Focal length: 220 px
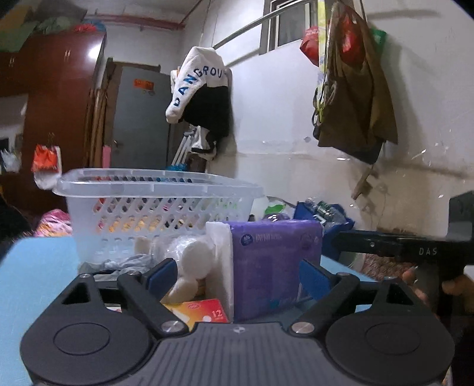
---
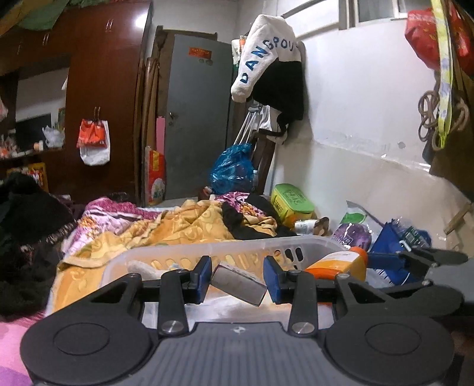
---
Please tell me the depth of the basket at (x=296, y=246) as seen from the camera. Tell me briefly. 10.9 in, roughly.
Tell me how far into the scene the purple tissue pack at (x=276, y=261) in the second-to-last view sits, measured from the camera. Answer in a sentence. I'd estimate 8.3 in.
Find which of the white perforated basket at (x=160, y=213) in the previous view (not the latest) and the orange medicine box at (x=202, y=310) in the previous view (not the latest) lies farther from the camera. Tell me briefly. Probably the white perforated basket.
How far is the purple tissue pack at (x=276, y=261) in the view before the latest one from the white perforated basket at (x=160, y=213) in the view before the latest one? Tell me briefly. Around 5.6 in.
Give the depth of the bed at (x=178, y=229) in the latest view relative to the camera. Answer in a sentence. The bed at (x=178, y=229) in the latest view sits about 40.5 in away.
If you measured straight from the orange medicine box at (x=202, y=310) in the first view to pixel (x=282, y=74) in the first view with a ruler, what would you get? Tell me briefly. Straight line: 49.6 in.
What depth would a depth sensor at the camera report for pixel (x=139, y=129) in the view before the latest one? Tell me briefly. 94.1 in or so.
